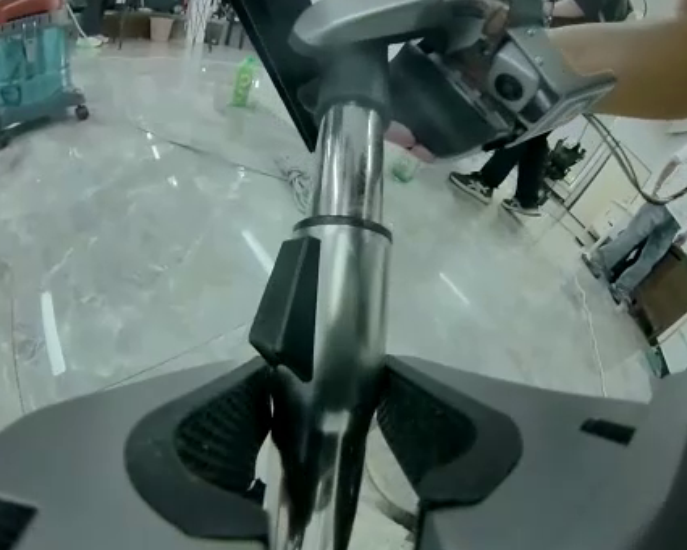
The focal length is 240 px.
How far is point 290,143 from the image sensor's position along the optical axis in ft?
2.768

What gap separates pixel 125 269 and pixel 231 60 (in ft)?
7.854

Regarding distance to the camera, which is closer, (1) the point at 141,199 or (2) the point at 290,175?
(1) the point at 141,199

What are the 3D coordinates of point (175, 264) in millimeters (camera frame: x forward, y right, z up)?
(382, -297, 12)

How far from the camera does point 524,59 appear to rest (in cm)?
8.5

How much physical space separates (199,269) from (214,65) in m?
1.975

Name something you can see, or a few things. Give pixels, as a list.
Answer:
- teal vacuum canister (33, 63)
- chrome vacuum wand (346, 186)

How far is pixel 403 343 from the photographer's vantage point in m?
0.478

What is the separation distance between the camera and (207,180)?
21.32 inches

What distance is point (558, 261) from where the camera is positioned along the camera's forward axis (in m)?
1.331

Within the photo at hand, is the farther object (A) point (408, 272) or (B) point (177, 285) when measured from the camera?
(A) point (408, 272)

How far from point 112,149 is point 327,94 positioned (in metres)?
0.762

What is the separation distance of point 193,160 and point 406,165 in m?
0.803

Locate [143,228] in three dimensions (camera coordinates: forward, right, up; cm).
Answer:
(38.8, -39.0, 8.0)

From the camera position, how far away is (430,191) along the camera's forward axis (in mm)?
1080

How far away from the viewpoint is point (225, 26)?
2.064 metres

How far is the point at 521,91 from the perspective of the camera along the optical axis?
0.099 metres

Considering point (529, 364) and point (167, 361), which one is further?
point (529, 364)
